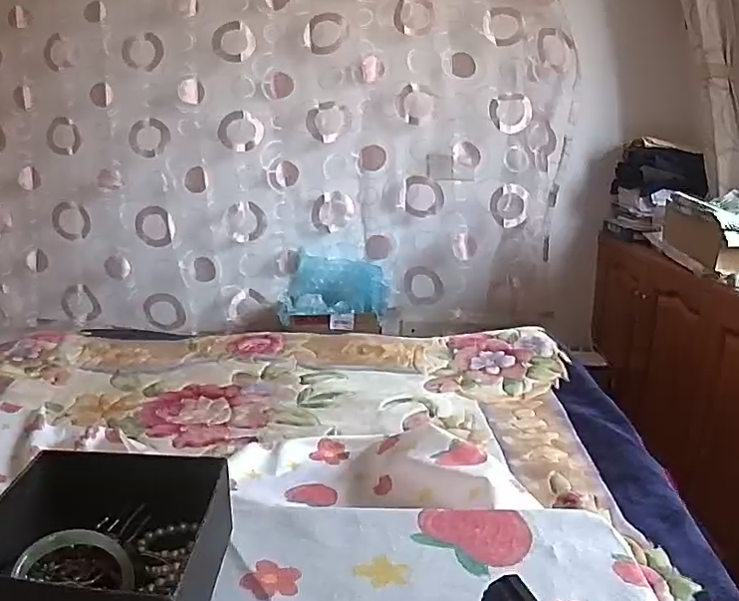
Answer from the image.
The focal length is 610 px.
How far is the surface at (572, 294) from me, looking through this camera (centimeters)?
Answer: Close to 224.1 centimeters.
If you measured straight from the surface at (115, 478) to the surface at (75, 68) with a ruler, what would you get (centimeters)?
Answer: Close to 203.3 centimeters.
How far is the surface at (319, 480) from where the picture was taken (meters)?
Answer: Close to 0.920 meters.
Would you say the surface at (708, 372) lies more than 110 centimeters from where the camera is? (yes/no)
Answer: Yes
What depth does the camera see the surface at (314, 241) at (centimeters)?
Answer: It's roughly 217.8 centimeters from the lens.
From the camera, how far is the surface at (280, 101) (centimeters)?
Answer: About 202.9 centimeters from the camera.
